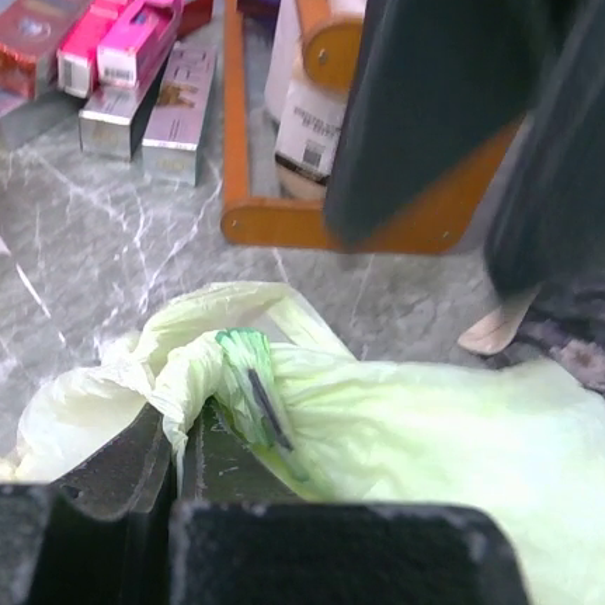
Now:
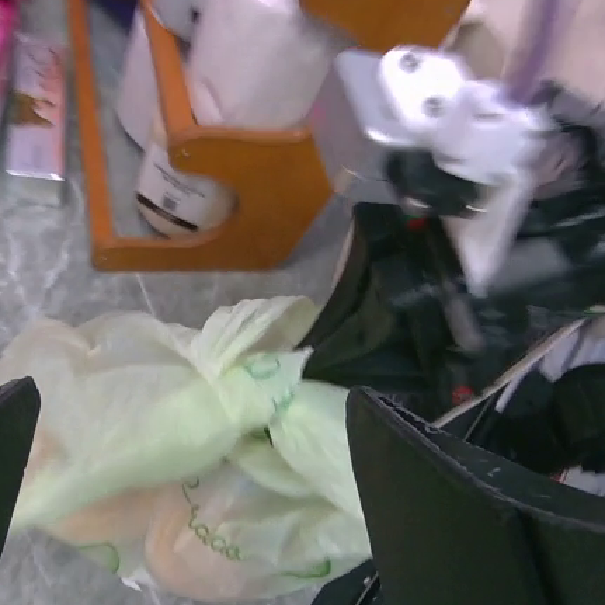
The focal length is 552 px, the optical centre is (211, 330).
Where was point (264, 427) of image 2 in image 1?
moved
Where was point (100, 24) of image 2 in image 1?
[255, 48]
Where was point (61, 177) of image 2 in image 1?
[196, 149]
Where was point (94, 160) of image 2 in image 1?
[235, 140]
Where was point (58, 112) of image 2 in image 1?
[202, 100]
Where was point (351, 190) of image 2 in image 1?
moved
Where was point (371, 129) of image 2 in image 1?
out of view
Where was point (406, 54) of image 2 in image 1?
out of view
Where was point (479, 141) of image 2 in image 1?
out of view
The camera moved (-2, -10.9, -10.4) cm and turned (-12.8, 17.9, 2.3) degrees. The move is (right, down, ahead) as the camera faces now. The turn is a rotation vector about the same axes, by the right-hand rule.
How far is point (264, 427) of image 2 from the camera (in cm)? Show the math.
Match in image 1: it moved, so can't triangulate
Depth by eye ≈ 26.1 cm
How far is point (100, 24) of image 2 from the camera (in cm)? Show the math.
Match in image 1: (255, 48)
Lens distortion: small
With the camera's turn undone = (255, 48) rotated by (12.8, -17.9, -2.3) degrees = (55, -142)
Disparity in y = -142 − 24 = -166 px
Pixels from centre = -142 − 330 = -472 px
Depth = (focal length × move down − pixels from centre × move ahead) / disparity = (552 × (-10.9) − (-472) × (-10.4)) / (-166) = (-6016.8 − 4908.8) / (-166) = -10925.6 / (-166) = 65.8 cm
